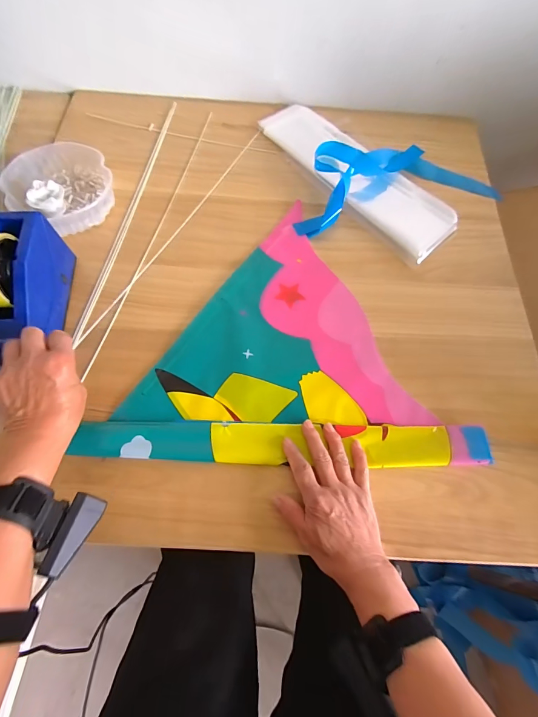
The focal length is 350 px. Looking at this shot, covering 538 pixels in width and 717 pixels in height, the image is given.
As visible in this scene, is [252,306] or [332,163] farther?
[332,163]

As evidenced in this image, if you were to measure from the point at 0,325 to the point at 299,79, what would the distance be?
68.6 cm

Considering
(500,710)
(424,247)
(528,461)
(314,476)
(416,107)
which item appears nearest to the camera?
(314,476)

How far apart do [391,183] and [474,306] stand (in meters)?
0.253

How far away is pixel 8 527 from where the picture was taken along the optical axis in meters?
0.274

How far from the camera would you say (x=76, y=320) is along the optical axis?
1.607 ft

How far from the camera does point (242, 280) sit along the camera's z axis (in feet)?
1.700

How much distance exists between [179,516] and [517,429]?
43.5cm

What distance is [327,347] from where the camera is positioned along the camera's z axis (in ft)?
1.585

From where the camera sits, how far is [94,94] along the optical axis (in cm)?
66.5

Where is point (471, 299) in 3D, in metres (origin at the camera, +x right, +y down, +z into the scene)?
(0.303, -0.088, 0.528)

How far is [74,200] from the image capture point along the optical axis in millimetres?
568

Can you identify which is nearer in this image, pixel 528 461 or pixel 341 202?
pixel 528 461

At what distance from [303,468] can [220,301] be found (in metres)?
0.254

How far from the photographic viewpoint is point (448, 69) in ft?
2.088

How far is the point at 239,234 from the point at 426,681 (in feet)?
1.855

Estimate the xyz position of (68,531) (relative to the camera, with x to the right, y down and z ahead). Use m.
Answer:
(-0.177, 0.153, 0.312)

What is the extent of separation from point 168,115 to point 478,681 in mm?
1376

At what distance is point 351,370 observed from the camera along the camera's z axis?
470 millimetres

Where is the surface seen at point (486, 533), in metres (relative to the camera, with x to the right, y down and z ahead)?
(0.250, 0.201, 0.406)

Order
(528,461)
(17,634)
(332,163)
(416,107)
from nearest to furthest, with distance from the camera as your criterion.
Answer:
(17,634), (528,461), (332,163), (416,107)

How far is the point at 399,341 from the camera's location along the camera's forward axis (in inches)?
20.53

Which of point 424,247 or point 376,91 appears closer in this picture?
point 424,247
